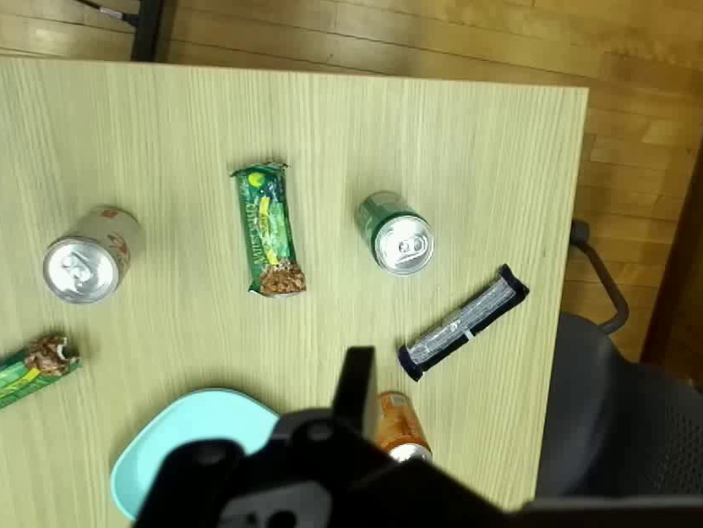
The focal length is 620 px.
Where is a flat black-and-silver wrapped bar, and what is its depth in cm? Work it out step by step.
Position in the image: (465, 324)
Opposite edges: (405, 369), (517, 279)
Size in pixels = √((517 - 405)² + (369 - 279)²) = 144 px
Actual size ≈ 15.8 cm
Distance = focal length · actual size / size in pixels = 620 · 15.8 / 144 = 68.0 cm
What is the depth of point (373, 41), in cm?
113.5
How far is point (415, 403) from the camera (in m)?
0.718
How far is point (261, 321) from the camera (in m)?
0.639
